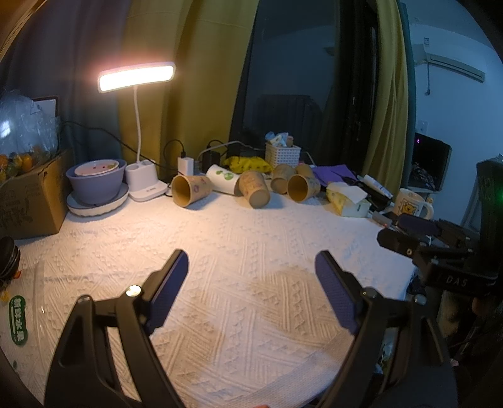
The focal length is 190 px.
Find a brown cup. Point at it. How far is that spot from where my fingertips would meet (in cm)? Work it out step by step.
Where the fingertips would meet: pixel (249, 253), depth ≈ 13.1 cm
Brown cup: pixel (198, 185), depth ≈ 41.8 cm
Forward = object depth − fingertip depth = 41.8 − 13.1 = 28.7 cm
Right of the fingertips ≈ -11.6 cm
Down from the fingertips ≈ -7.5 cm
Straight-line distance = √(forward² + right² + down²) = √(28.7² + (-11.6)² + (-7.5)²) = 31.9 cm
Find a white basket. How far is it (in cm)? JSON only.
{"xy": [276, 156], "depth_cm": 60.9}
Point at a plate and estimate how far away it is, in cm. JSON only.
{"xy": [107, 207], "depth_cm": 32.9}
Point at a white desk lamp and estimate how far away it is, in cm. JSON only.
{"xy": [144, 183], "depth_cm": 44.6}
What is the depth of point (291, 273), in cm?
27.2
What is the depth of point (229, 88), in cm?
49.3
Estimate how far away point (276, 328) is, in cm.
18.6
